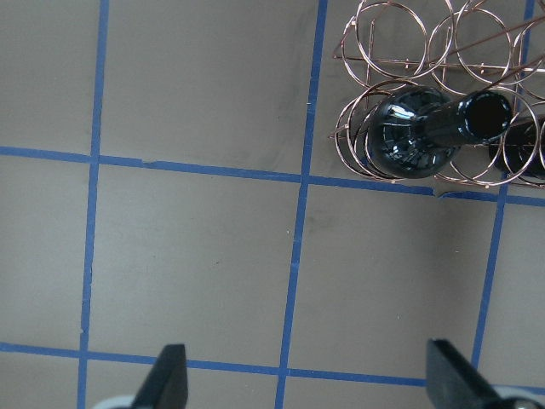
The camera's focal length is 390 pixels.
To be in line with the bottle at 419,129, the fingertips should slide 0.087 m to the right.
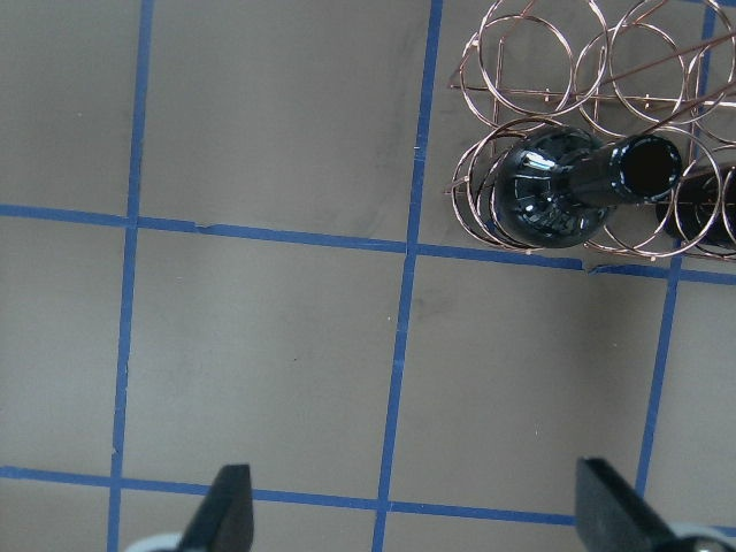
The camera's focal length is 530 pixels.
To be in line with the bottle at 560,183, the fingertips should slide 0.087 m to the right.
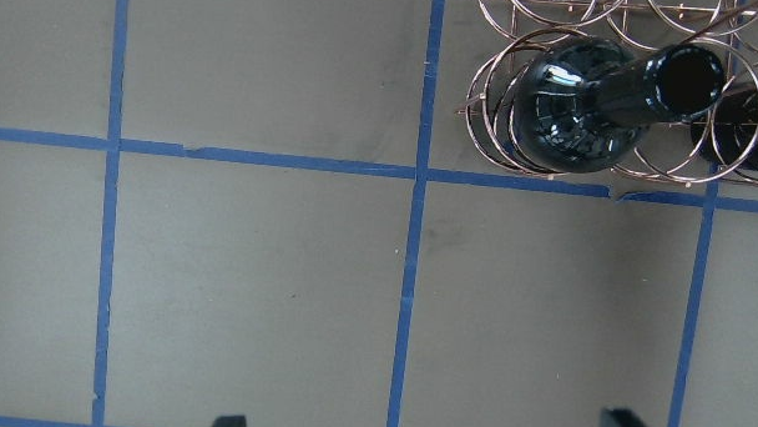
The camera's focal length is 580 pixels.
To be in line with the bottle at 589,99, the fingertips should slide 0.087 m to the right.
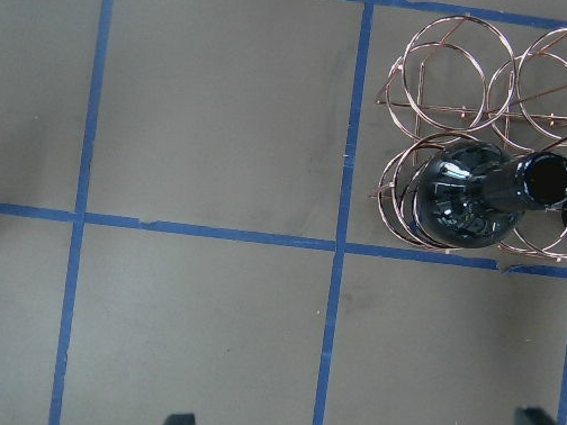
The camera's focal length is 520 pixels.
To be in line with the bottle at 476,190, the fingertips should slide 0.086 m to the right.
